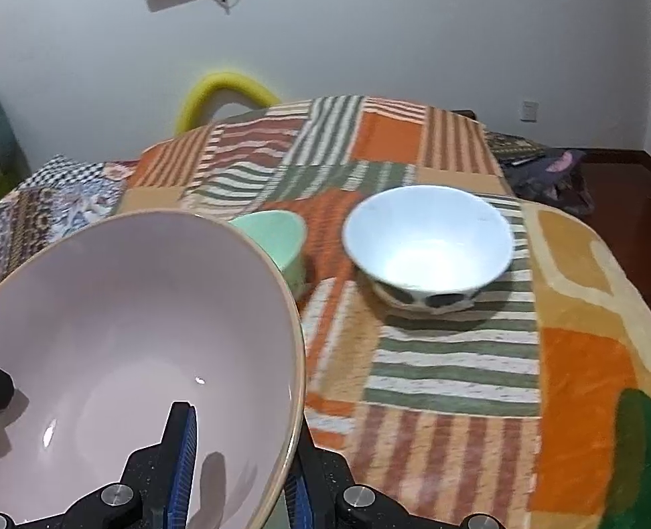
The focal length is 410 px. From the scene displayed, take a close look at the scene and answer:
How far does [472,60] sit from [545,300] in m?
1.474

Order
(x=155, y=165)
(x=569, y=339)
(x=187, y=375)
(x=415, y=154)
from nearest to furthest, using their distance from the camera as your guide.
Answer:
(x=187, y=375)
(x=569, y=339)
(x=415, y=154)
(x=155, y=165)

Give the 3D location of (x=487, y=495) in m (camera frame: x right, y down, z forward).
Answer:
(0.105, 0.130, 0.208)

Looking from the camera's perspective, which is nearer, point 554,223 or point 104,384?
point 104,384

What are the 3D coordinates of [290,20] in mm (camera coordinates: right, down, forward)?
(-76, -882, 1307)

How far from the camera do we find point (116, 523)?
0.186ft

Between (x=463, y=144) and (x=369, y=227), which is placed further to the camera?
(x=463, y=144)

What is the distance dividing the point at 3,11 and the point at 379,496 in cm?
187.2

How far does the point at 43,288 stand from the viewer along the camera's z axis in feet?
0.472

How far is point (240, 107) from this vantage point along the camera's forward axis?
1.480m

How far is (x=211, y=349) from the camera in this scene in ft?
0.451

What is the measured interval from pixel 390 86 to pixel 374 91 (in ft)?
0.226

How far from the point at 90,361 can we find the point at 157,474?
0.096 m

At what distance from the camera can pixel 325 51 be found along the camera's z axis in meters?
1.395

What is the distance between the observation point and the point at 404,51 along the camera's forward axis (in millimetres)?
1415

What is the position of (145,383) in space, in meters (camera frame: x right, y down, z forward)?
(-0.069, 0.046, 0.144)

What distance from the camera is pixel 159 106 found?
1.433m

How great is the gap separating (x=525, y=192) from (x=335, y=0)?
93.7 centimetres

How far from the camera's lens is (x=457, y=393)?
0.882ft

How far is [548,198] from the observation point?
135.6cm

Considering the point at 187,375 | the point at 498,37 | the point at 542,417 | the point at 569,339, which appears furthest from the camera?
the point at 498,37

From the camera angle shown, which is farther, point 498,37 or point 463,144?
point 498,37

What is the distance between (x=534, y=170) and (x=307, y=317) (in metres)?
1.322
